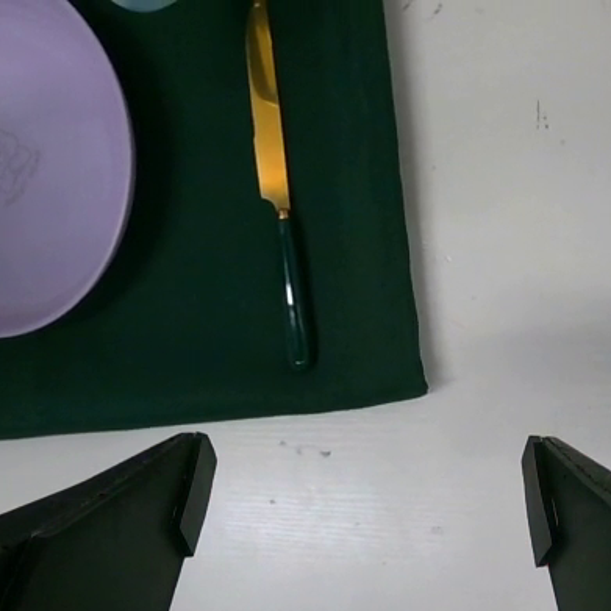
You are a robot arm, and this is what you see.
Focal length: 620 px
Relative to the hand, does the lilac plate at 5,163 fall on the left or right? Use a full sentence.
The lilac plate at 5,163 lies to the gripper's left.
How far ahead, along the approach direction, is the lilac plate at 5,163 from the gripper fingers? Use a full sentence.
The remaining forward travel before the fingers are even with the lilac plate at 5,163 is 23.1 centimeters.
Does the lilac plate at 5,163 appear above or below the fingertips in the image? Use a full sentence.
The lilac plate at 5,163 appears above the fingertips in the image.
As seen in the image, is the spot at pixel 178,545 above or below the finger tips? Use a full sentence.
The spot at pixel 178,545 appears below the finger tips in the image.
